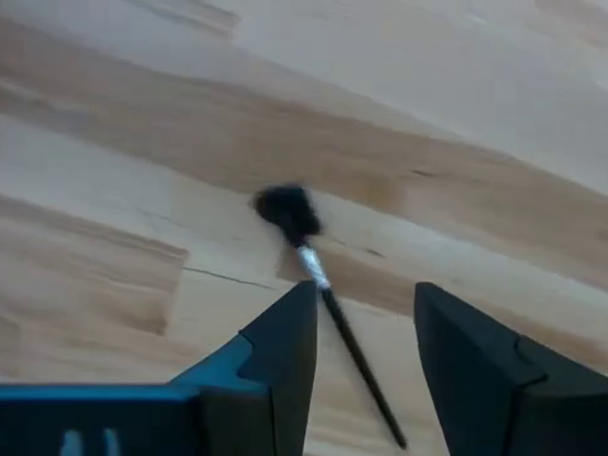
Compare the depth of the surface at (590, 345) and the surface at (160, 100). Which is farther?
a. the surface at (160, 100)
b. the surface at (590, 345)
b

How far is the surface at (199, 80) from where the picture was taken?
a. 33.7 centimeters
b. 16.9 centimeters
b

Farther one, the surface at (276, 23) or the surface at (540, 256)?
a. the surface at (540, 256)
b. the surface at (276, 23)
a

